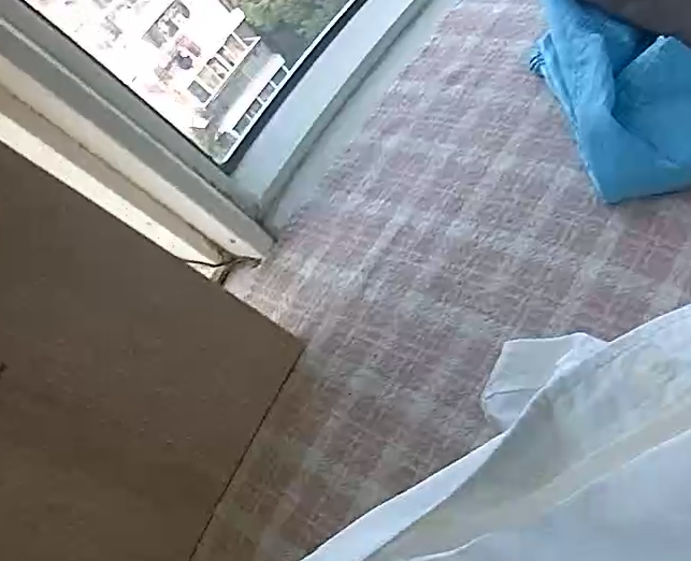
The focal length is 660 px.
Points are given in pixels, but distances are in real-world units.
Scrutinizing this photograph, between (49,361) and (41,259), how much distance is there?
0.154ft

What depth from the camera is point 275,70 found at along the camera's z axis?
0.470 metres

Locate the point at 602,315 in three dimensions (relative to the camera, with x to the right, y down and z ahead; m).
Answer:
(0.114, 0.012, 0.281)

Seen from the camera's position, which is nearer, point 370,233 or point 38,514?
point 38,514

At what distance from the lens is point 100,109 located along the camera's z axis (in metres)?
0.342

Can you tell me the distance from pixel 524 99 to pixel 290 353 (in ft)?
0.650

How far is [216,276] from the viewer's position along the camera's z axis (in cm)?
43.1

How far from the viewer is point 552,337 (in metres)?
0.289

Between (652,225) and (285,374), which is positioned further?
(285,374)

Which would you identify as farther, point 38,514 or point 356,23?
point 356,23

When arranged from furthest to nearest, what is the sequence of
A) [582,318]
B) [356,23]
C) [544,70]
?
1. [356,23]
2. [544,70]
3. [582,318]

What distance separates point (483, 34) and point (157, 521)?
1.191 ft

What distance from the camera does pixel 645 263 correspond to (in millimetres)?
282

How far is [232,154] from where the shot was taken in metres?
0.457

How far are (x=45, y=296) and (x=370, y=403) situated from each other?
166mm

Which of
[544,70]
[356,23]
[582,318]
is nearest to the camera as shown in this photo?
[582,318]

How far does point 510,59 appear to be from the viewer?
0.396m

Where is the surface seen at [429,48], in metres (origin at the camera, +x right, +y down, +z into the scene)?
(0.051, -0.165, 0.443)

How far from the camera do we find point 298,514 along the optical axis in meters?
0.317

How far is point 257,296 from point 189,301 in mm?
90

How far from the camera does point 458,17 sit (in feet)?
1.465

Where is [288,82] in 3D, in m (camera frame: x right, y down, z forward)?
(-0.044, -0.146, 0.468)

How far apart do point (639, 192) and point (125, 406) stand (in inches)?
10.48
